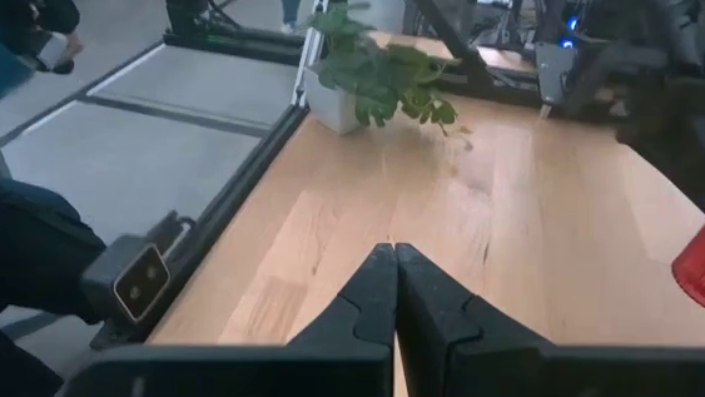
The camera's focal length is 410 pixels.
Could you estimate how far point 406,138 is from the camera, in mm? approx. 490 mm
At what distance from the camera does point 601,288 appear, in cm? approx. 33.7 cm
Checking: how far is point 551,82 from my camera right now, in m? approx. 0.558 m
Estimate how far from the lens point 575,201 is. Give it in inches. approx. 16.4 in
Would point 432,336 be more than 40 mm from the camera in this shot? yes
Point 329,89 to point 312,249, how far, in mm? approx. 180 mm
